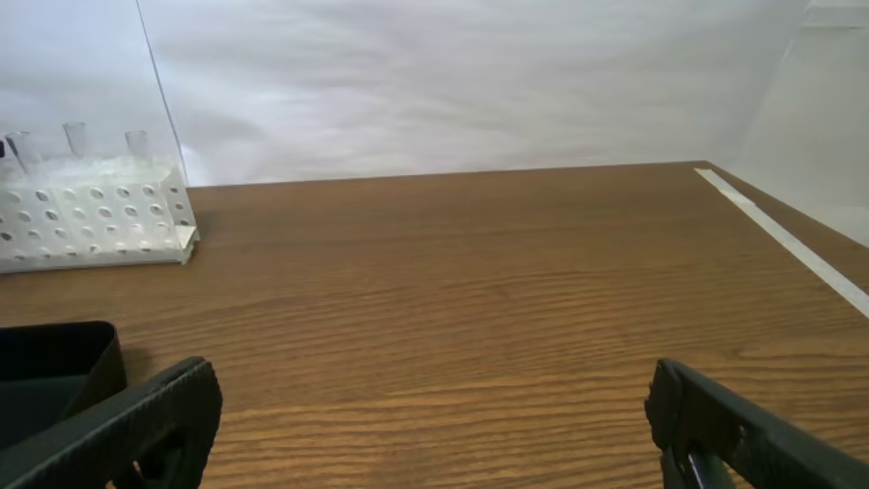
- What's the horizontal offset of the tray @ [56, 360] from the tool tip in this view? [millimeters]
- left: 272 millimeters
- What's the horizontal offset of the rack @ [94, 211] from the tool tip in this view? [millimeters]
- left: 328 millimeters
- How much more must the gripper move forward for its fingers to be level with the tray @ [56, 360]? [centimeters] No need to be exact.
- 13 centimeters
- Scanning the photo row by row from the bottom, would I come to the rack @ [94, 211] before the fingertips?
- no
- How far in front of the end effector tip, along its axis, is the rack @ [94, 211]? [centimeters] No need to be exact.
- 26 centimeters
